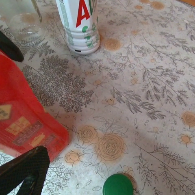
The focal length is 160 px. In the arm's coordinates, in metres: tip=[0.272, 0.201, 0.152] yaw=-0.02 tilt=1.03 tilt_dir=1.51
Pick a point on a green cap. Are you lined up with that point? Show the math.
Green cap: pixel (118, 185)
Spot straight below the gripper: (116, 176)
Gap right in the picture ≈ 0.001 m
Gap up in the picture ≈ -0.011 m
Picture right, in the arm's axes = (cos(yaw), sin(yaw)) = (cos(-0.02), sin(-0.02)) = (1.000, -0.020)
Picture up, in the arm's axes = (-sin(yaw), cos(yaw)) = (0.020, 1.000)
Move = gap right * picture right + gap up * picture up = 0.001 * (1.000, -0.020) + (-0.011) * (0.020, 1.000) = (0.001, -0.011) m
Target = tip + move = (0.272, 0.201) + (0.001, -0.011) = (0.273, 0.190) m
Length of the move = sqrt(0.001^2 + (-0.011)^2) = 0.011 m
Lined up (within 0.02 m)? 0.011 < 0.02, so yes
